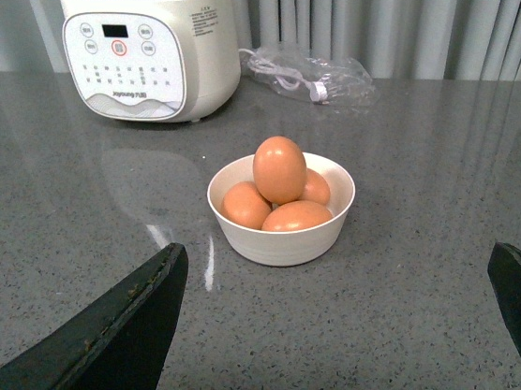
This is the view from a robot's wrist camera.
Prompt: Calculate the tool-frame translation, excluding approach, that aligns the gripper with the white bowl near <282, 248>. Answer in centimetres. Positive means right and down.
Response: -2.2, 11.6

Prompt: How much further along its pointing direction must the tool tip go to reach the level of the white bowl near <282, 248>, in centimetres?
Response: 13.1

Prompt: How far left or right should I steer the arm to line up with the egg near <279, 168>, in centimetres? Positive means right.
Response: -2.5

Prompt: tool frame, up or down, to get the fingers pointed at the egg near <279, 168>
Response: down

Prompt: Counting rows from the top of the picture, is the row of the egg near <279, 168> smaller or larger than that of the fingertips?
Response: smaller

